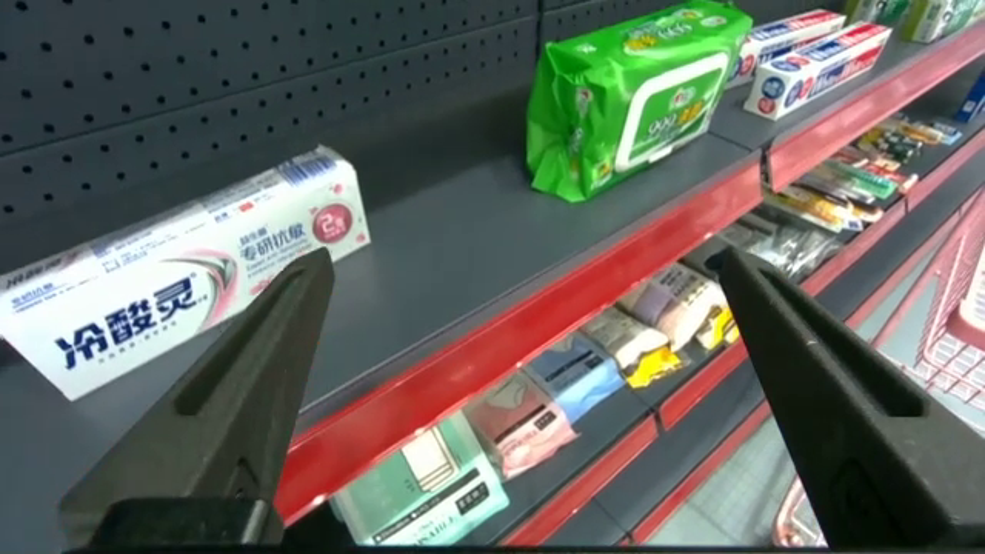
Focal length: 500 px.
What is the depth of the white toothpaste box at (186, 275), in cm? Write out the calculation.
Actual size ≈ 7.2 cm
Edges: (161, 214), (208, 328)
Size in pixels = √((208 - 161)² + (328 - 214)²) = 123 px
Distance from the camera = focal length · actual size / size in pixels = 500 · 7.2 / 123 = 29.3 cm
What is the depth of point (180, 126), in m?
0.430
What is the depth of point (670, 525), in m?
1.123
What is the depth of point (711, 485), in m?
1.187
